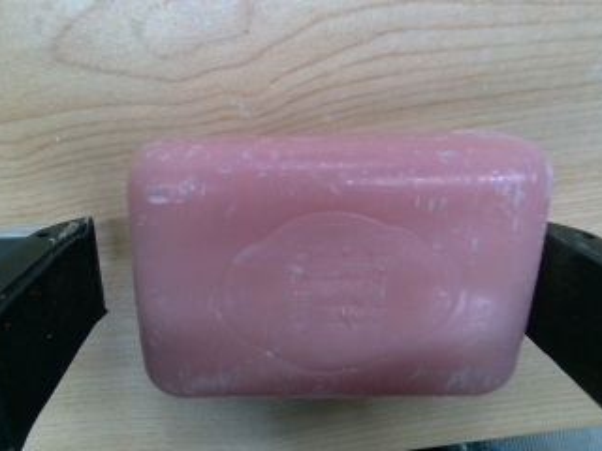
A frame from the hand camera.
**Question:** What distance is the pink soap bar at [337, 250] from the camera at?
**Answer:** It's 6.4cm away.

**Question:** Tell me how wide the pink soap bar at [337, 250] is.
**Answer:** Roughly 4.5cm.

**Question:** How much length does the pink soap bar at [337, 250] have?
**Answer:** 6.6cm, roughly.

